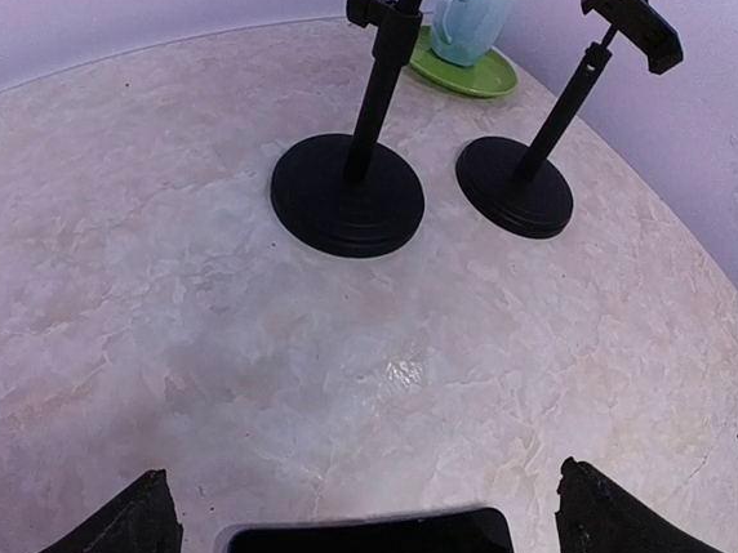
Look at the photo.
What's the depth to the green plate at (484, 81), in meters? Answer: It's 0.48 m away.
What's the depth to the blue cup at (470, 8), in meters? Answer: It's 0.41 m away.
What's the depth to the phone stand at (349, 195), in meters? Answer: It's 0.31 m away.
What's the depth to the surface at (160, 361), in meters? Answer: It's 0.23 m away.
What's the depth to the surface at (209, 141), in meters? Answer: It's 0.33 m away.
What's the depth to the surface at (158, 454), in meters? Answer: It's 0.20 m away.
